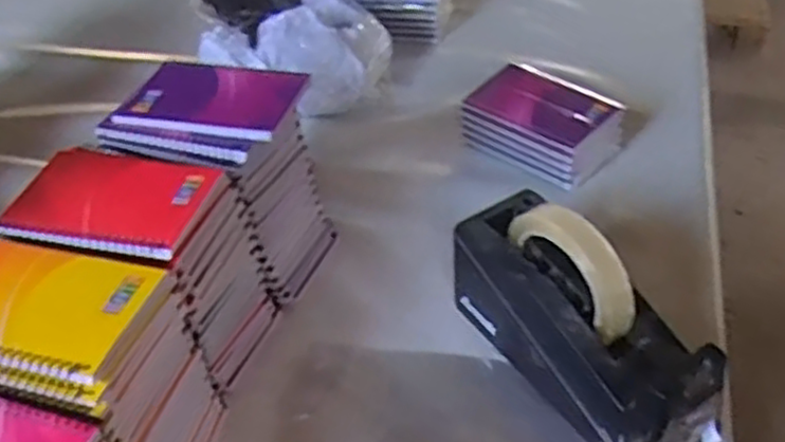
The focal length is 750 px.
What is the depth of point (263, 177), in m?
0.570
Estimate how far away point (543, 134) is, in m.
0.711
